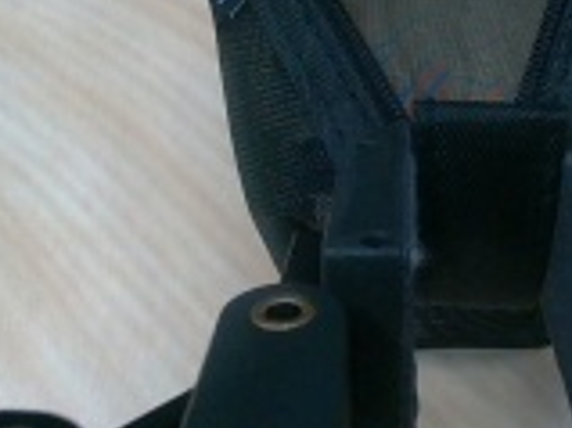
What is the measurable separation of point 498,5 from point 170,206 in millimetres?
101

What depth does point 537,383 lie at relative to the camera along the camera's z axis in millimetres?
155

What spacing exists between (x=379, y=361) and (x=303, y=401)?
16mm

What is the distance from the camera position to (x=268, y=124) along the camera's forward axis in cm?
12.9

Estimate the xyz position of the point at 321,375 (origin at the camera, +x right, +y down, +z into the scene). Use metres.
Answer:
(0.003, 0.013, 0.065)

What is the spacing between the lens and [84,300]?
0.597ft

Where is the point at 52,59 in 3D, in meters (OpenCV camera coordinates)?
(-0.062, -0.042, 0.221)

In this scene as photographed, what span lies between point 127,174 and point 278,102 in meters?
0.08

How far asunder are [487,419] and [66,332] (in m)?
0.09

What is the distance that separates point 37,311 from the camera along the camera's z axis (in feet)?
0.60

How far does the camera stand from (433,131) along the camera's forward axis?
0.303ft

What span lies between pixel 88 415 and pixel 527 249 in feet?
0.35

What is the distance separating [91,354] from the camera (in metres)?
0.17

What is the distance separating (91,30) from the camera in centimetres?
22.5

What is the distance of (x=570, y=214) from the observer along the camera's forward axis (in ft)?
0.29

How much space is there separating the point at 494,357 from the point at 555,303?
2.79 inches

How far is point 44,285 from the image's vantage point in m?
0.18

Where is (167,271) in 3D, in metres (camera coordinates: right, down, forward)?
(-0.026, 0.013, 0.182)
